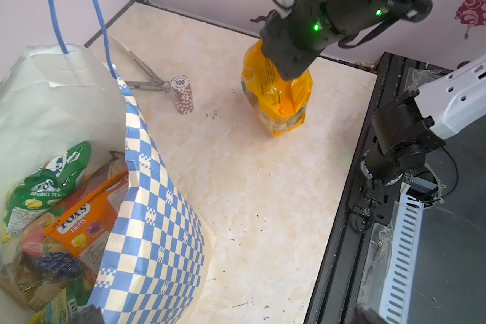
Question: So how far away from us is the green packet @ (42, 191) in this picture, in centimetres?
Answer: approximately 32.6 cm

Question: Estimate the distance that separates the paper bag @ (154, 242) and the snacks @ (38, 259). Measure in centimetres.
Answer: approximately 20.8 cm

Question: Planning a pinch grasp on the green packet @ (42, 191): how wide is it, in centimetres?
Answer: approximately 5.1 cm

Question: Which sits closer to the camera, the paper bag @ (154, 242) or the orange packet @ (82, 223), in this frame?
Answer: the paper bag

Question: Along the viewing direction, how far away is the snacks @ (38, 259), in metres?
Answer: approximately 0.312 m

